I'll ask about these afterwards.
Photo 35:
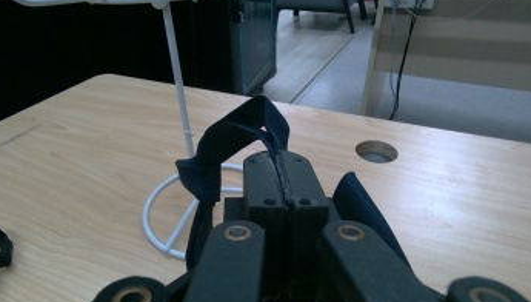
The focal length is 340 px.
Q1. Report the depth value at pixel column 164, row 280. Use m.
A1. 0.26 m

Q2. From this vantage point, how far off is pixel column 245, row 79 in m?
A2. 1.77 m

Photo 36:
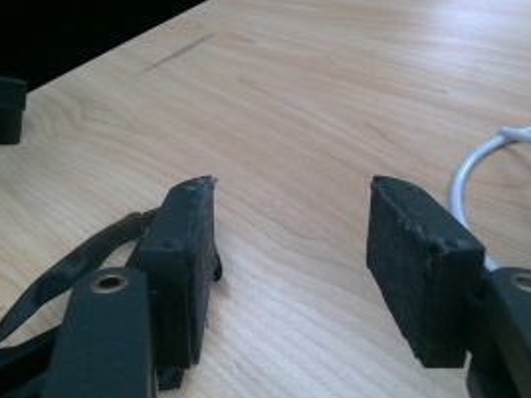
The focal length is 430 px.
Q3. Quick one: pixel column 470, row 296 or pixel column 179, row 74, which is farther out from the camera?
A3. Pixel column 179, row 74

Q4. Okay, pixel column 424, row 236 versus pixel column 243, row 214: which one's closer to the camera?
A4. Pixel column 424, row 236

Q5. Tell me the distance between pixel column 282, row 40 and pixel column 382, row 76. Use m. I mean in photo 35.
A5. 1.47 m

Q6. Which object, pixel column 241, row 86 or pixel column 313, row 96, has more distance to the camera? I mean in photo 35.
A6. Pixel column 313, row 96

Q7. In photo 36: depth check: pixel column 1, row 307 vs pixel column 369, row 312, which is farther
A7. Pixel column 1, row 307

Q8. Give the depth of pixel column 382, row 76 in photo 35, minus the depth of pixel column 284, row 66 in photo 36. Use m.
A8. 1.27 m

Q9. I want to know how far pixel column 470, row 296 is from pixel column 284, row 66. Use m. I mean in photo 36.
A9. 0.30 m

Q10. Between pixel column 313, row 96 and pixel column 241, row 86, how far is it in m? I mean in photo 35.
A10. 0.48 m

